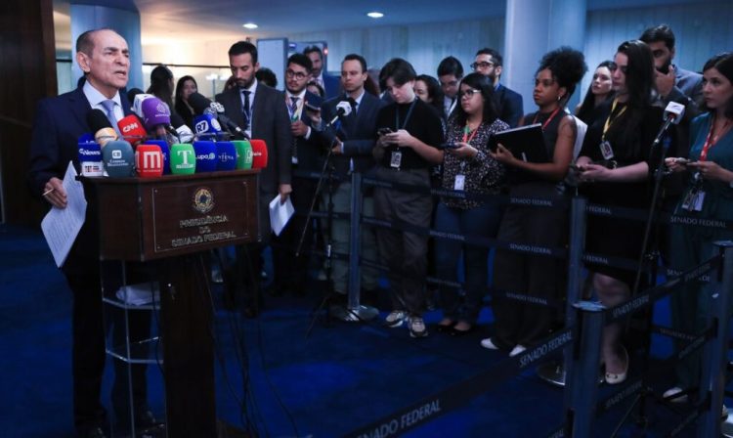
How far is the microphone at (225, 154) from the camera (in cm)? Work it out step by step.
Opposite edges: (226, 141), (226, 170)
Actual size across the line of sight: about 9.1 cm
Apparent size = 170 - 141 = 29 px
Focal length: about 650 px
Distance from the camera = focal length * actual size / apparent size = 650 * 9.1 / 29 = 204.0 cm
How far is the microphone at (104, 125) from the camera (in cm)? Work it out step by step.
Opposite edges: (91, 109), (107, 142)
Actual size across the line of sight: about 11.6 cm
Apparent size = sqrt((107 - 91)^2 + (142 - 109)^2) = 37 px
Distance from the camera = focal length * actual size / apparent size = 650 * 11.6 / 37 = 203.8 cm
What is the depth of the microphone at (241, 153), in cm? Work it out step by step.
Opposite edges: (241, 140), (245, 170)
Actual size across the line of sight: about 9.6 cm
Apparent size = sqrt((245 - 241)^2 + (170 - 140)^2) = 30 px
Distance from the camera = focal length * actual size / apparent size = 650 * 9.6 / 30 = 208.0 cm
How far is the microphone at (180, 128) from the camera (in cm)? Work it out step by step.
Opposite edges: (172, 111), (190, 142)
Actual size across the line of sight: about 11.9 cm
Apparent size = sqrt((190 - 172)^2 + (142 - 111)^2) = 36 px
Distance from the camera = focal length * actual size / apparent size = 650 * 11.9 / 36 = 214.9 cm
